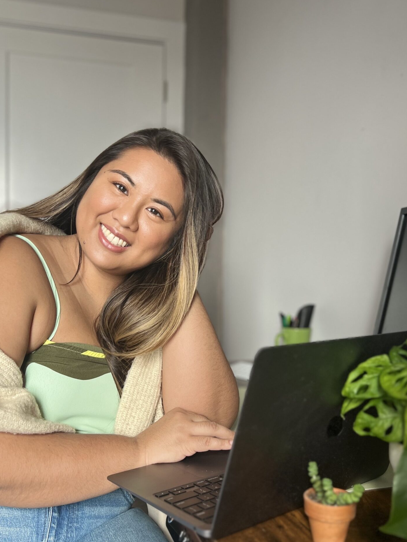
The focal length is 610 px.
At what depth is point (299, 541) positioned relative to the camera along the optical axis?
583mm

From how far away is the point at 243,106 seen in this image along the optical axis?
252cm

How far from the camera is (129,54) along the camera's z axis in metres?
2.80

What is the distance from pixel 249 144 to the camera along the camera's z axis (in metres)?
2.44

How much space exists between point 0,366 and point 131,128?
2113 mm

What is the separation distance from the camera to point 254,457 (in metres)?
0.56

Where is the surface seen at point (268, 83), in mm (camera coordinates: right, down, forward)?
(238, -689, 2256)

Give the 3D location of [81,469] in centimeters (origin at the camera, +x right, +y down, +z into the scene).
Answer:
(-17, 27, 83)

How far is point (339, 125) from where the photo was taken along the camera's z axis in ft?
5.68

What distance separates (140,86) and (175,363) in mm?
1965

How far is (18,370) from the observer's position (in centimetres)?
88

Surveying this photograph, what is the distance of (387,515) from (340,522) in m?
0.12

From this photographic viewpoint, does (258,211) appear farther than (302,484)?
Yes

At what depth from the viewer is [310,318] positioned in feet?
5.72

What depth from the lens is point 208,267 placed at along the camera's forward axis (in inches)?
110

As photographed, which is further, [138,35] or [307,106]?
[138,35]

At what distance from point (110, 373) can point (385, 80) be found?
0.99 metres

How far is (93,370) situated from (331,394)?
1.82ft

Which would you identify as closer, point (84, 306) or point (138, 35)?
point (84, 306)

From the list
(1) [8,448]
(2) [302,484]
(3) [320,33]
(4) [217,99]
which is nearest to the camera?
(2) [302,484]

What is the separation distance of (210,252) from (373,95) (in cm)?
133

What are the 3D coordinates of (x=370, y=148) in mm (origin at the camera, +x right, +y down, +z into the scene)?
(426, -313, 1562)

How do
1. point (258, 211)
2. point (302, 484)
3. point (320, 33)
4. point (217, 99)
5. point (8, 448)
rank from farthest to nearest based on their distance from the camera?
point (217, 99) > point (258, 211) > point (320, 33) > point (8, 448) > point (302, 484)
